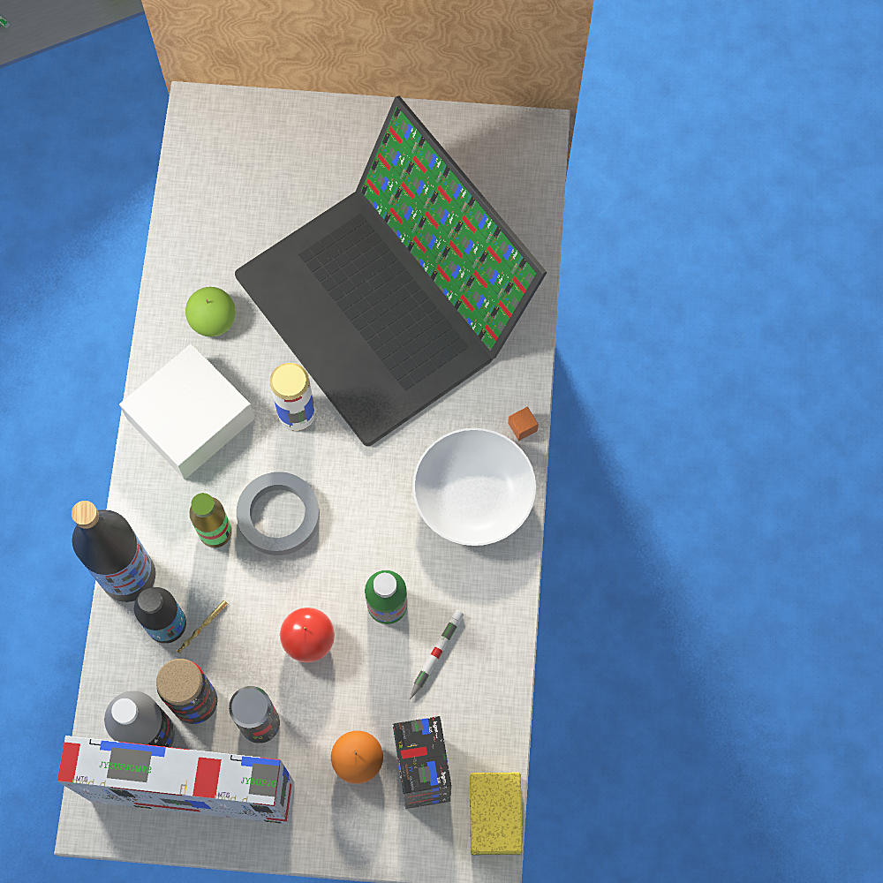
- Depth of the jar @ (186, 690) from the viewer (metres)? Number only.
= 2.07
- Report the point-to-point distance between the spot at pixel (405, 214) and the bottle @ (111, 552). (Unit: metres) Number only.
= 0.66
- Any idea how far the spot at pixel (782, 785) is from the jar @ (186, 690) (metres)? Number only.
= 1.38
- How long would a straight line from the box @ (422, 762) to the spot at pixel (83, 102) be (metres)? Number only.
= 1.96
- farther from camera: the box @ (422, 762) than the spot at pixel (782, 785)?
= No
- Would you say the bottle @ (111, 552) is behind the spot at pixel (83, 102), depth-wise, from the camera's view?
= No
